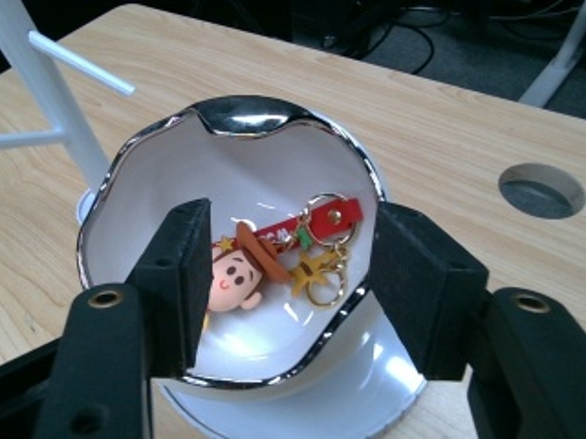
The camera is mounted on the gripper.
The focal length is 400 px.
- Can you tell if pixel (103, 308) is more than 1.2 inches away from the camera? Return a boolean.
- True
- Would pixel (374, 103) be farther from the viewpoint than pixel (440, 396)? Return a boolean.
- True
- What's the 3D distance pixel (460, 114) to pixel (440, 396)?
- 8.7 inches.
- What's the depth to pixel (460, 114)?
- 12.8 inches.
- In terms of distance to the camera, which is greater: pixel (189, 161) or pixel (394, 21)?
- Pixel (394, 21).
